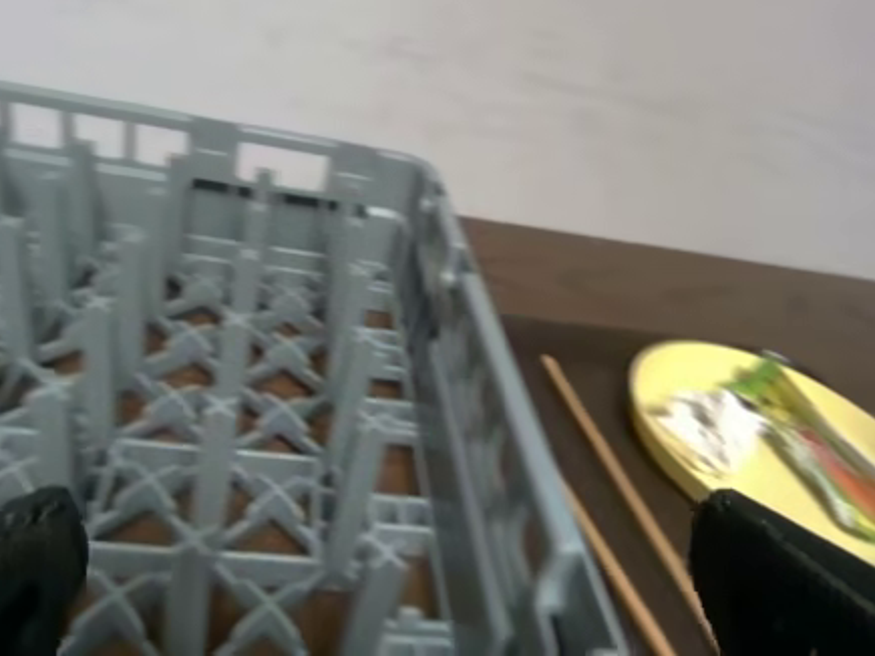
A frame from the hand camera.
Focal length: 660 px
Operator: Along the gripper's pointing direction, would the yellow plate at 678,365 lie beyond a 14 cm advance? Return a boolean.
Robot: True
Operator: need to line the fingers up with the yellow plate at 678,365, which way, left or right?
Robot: right
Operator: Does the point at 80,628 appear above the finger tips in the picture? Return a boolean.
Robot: False
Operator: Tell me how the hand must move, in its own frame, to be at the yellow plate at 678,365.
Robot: Right 20.5 cm, down 16.9 cm, forward 31.1 cm
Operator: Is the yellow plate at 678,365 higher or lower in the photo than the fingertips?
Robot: Higher
